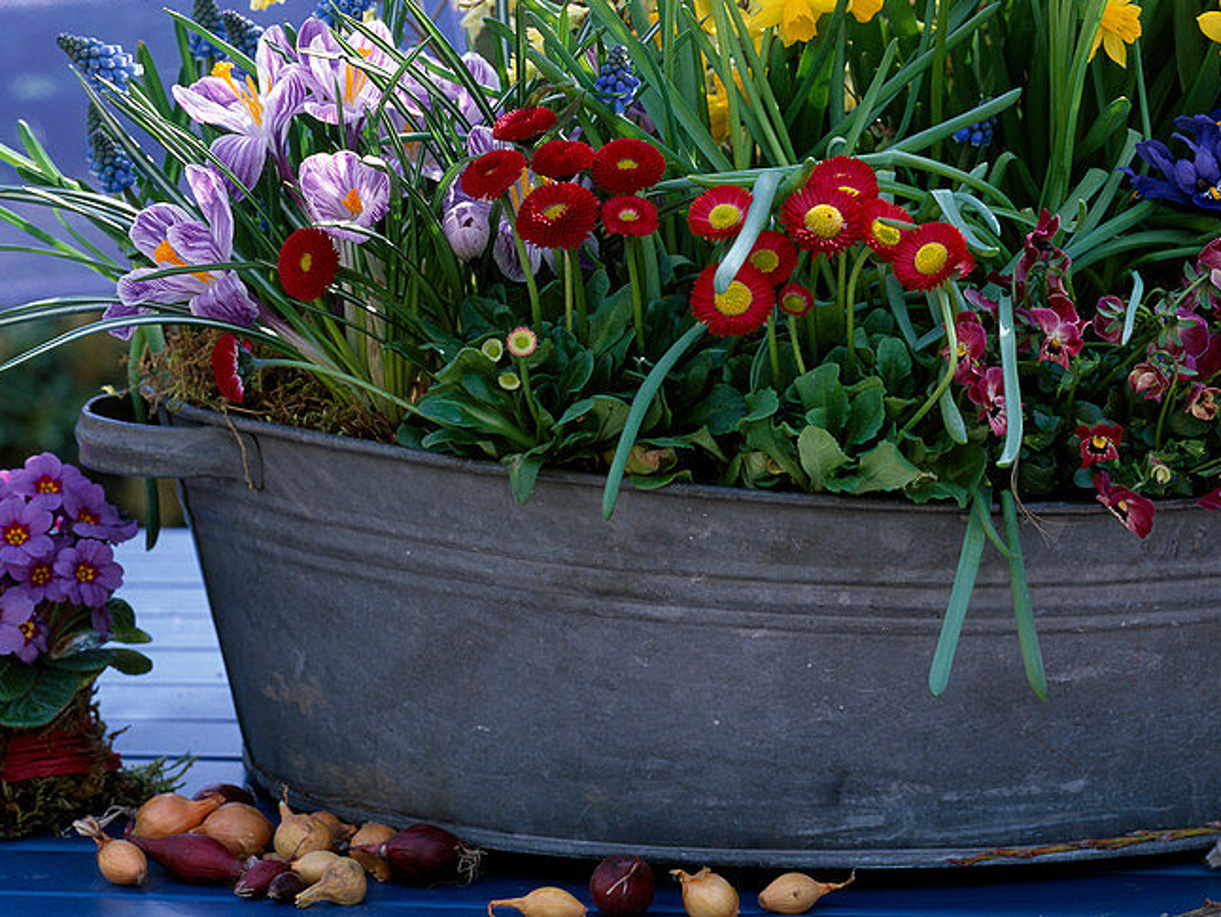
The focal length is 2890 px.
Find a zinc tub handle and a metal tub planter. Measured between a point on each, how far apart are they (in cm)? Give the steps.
Zinc tub handle: pixel (163, 447), depth ≈ 111.2 cm
Metal tub planter: pixel (806, 649), depth ≈ 107.1 cm
Difference in the image plane ≈ 25.9 cm
Depth difference = 111.2 − 107.1 = 4.1 cm
Total distance = √(difference in the image plane² + depth difference²) = √(25.9² + 4.1²) = 26.2 cm
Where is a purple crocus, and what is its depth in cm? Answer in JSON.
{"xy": [250, 106], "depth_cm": 113.4}
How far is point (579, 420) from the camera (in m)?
1.069
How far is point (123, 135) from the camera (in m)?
1.185
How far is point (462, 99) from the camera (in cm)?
119.0
